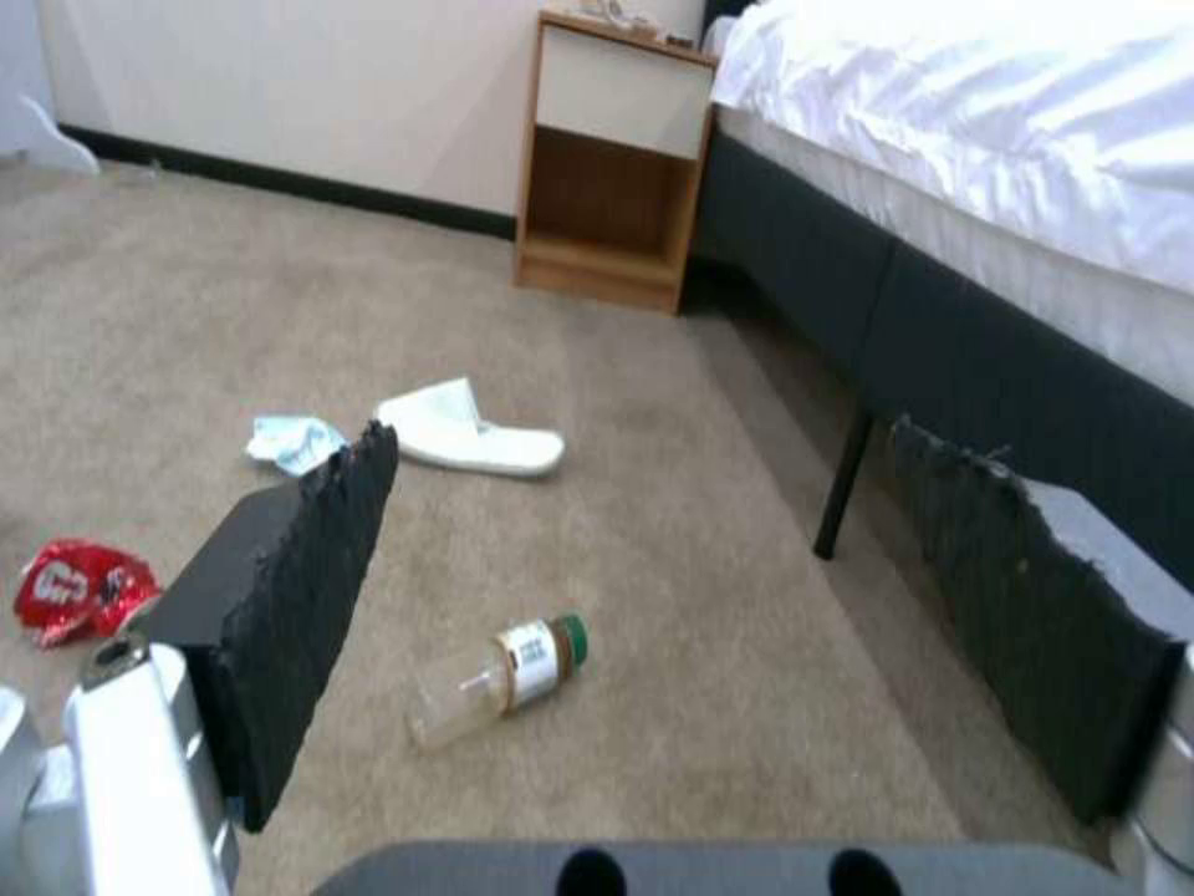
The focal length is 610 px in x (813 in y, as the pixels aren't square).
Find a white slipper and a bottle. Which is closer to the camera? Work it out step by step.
White slipper: pixel (437, 421), depth ≈ 84.6 cm
Bottle: pixel (483, 682), depth ≈ 52.6 cm
Depths: 52.6 < 84.6
Closer: bottle
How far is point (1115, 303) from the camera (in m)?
0.464
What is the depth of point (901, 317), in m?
0.714
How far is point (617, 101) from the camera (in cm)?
130.9
